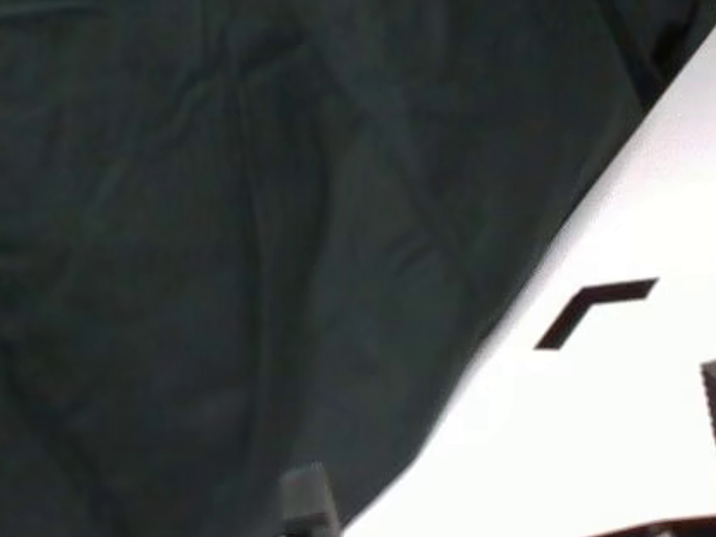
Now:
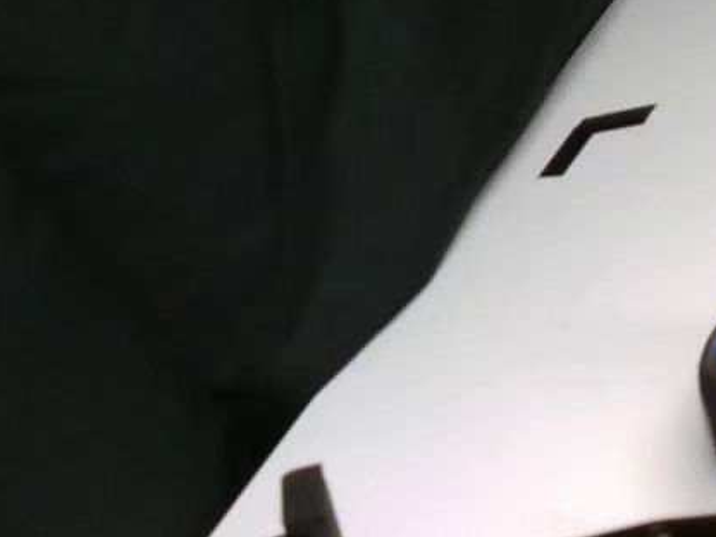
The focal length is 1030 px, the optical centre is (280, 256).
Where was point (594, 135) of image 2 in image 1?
[593, 307]
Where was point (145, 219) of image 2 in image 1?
[108, 386]
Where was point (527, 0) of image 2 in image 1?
[525, 160]
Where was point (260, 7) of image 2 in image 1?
[244, 165]
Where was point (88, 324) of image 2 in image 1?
[36, 503]
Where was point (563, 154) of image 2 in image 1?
[560, 325]
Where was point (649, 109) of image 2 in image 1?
[652, 282]
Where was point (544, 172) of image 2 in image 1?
[539, 345]
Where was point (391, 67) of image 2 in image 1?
[380, 228]
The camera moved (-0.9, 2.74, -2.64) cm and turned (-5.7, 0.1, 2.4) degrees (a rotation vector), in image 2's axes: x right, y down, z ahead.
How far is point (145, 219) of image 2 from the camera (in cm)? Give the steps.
Same point in image 1: (108, 386)
Lens distortion: small
Corrected for the turn = (108, 386) rotated by (5.7, -0.1, -2.4) degrees = (111, 290)
Parallax in y = 290 - 219 = 71 px
Pixels from centre = 290 - 256 = 34 px
Depth = (focal length * move down - pixels from centre * move ahead) / parallax = (1030 * 2.74 - 34 * (-2.64)) / 71 = (2822.2 - (-89.76)) / 71 = 2911.96 / 71 = 41.0 cm
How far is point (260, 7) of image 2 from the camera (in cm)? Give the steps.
Same point in image 1: (244, 165)
Lens distortion: small
Corrected for the turn = (244, 165) rotated by (5.7, -0.1, -2.4) degrees = (236, 62)
Parallax in y = 62 - 7 = 55 px
Pixels from centre = 62 - 256 = -194 px
Depth = (focal length * move down - pixels from centre * move ahead) / parallax = (1030 * 2.74 - (-194) * (-2.64)) / 55 = (2822.2 - 512.16) / 55 = 2310.04 / 55 = 42.0 cm
